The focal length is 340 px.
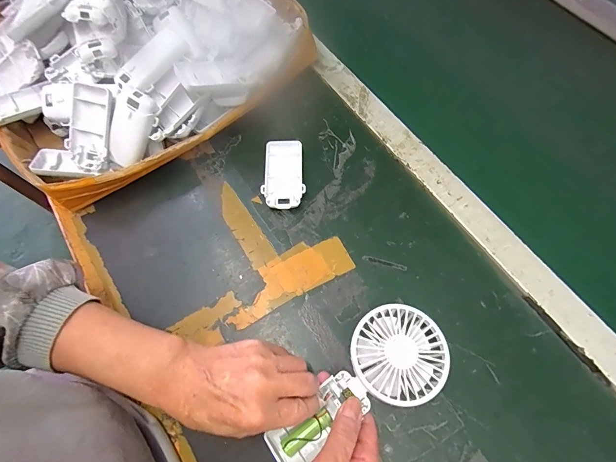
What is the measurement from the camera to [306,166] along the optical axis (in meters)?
0.432

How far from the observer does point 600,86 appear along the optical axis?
0.545m

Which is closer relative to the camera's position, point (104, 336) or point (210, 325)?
point (104, 336)

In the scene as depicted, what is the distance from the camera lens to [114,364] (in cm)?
26.7

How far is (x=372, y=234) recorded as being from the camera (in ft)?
1.320

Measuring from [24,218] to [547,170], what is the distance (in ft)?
5.877

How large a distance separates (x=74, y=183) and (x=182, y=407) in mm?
278

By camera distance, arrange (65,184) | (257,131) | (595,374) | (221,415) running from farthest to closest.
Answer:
(257,131)
(65,184)
(595,374)
(221,415)

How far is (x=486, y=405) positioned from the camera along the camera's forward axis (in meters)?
0.330

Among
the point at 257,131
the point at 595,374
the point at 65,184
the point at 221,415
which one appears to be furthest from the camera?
the point at 257,131

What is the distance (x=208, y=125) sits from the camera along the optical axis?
1.374 feet

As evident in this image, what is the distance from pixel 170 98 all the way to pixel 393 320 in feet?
1.161

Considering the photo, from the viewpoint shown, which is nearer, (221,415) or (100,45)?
(221,415)

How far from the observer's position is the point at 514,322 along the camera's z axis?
359 mm

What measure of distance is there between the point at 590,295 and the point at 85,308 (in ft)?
1.851

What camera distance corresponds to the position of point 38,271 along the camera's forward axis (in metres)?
0.286

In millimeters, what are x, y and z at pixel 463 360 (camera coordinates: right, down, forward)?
(160, 134, 347)

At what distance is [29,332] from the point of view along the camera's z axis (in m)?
0.272

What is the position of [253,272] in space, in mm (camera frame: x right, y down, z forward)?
(-63, 48, 387)

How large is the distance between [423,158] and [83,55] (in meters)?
0.428

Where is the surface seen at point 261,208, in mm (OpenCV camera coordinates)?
(-57, -28, 420)

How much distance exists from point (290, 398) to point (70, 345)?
0.598 ft
